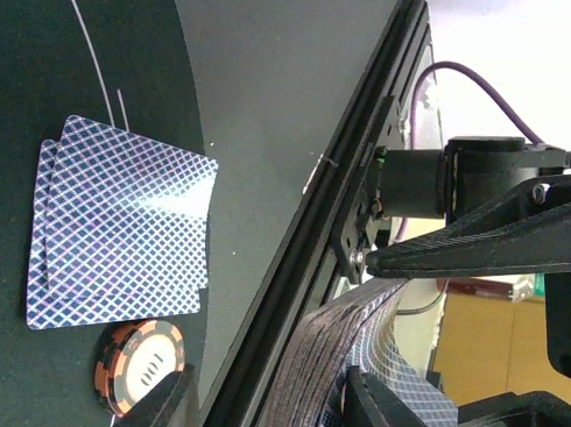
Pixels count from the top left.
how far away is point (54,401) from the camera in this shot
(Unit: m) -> About 0.152 m.
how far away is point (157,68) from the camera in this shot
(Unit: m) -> About 0.191 m.
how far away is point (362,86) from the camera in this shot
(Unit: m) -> About 0.431 m.
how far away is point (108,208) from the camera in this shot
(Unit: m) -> About 0.166 m.
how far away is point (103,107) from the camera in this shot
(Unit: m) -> About 0.168 m.
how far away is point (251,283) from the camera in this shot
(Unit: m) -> About 0.268 m.
